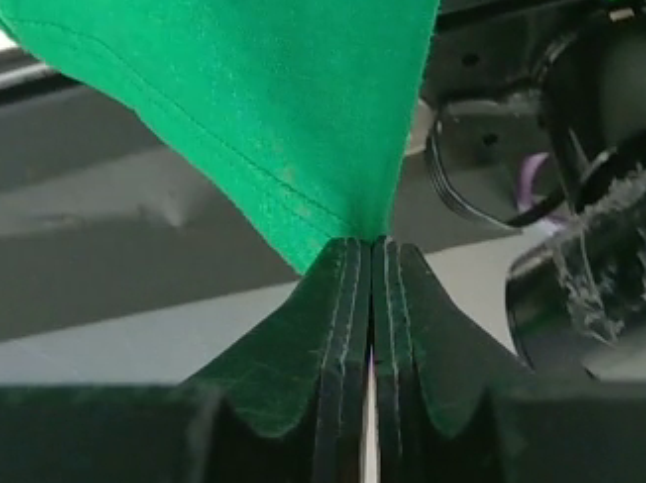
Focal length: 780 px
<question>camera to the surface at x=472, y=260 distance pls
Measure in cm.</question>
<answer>approx. 34.5 cm</answer>
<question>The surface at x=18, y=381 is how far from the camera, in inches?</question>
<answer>approx. 16.8 in</answer>
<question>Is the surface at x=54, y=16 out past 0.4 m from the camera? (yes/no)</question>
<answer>no</answer>
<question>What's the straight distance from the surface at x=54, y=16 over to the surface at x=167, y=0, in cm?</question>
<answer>approx. 4.5 cm</answer>
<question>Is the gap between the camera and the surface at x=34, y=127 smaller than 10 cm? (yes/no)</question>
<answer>no</answer>
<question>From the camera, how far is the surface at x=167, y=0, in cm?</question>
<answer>approx. 19.4 cm</answer>
